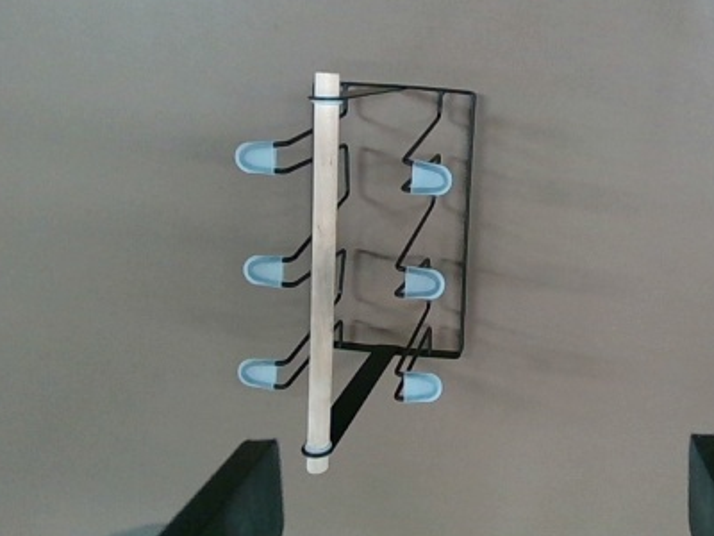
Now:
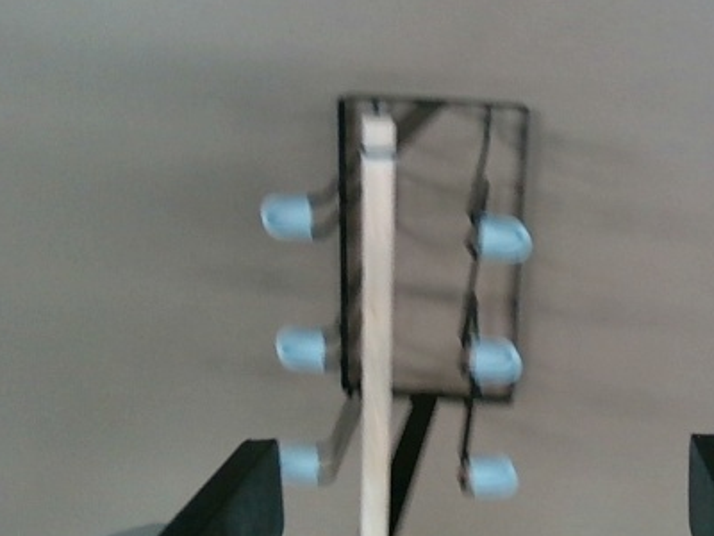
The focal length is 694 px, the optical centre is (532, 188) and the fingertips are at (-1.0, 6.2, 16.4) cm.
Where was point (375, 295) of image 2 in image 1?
[320, 214]
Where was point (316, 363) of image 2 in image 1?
[275, 281]
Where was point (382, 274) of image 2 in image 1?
[327, 196]
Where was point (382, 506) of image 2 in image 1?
[326, 403]
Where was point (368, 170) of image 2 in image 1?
[317, 112]
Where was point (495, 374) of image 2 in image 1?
[423, 294]
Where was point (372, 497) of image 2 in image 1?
[316, 396]
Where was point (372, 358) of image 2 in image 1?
[317, 269]
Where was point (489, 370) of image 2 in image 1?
[420, 291]
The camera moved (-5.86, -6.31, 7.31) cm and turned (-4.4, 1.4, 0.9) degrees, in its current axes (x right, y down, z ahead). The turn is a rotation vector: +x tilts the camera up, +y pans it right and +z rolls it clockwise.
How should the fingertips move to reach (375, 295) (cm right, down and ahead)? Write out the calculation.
Match in image 1: (320, 214)
Lens distortion: small
Without the rotation = (320, 214) rotated by (4.4, -1.4, -0.9) degrees = (301, 164)
Shift in y = 164 - 295 = -131 px
Pixels from centre = 164 - 188 = -24 px
Depth = (focal length × move down - pixels from centre × move ahead) / shift = (694 × (-6.31) - (-24) × 7.31) / (-131) = (-4379.14 - (-175.44)) / (-131) = -4203.7 / (-131) = 32.1 cm
Right of the camera = (x - centre x) × depth / focal length = (375 - 532) × 32.1 / 694 = -7.3 cm
Down from the camera = (y - centre y) × depth / focal length = (295 - 188) × 32.1 / 694 = 4.9 cm
Offset = (right, down, depth) - fingertips = (-7.3, 4.9, 32.1) - (-1.0, 6.2, 16.4) = (-6.3, -1.3, 15.7) cm
Would closing now pinch that exact spot? no
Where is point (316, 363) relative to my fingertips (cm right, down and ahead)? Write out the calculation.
Match in image 1: (275, 281)
Lens distortion: small
Without the rotation = (275, 281) rotated by (4.4, -1.4, -0.9) degrees = (259, 232)
Shift in y = 232 - 363 = -131 px
Pixels from centre = 232 - 188 = 44 px
Depth = (focal length × move down - pixels from centre × move ahead) / shift = (694 × (-6.31) - 44 × 7.31) / (-131) = (-4379.14 - 321.64) / (-131) = -4700.78 / (-131) = 35.9 cm
Right of the camera = (x - centre x) × depth / focal length = (316 - 532) × 35.9 / 694 = -11.2 cm
Down from the camera = (y - centre y) × depth / focal length = (363 - 188) × 35.9 / 694 = 9.1 cm
Offset = (right, down, depth) - fingertips = (-11.2, 9.1, 35.9) - (-1.0, 6.2, 16.4) = (-10.2, 2.9, 19.5) cm
Would closing now pinch that exact spot? no
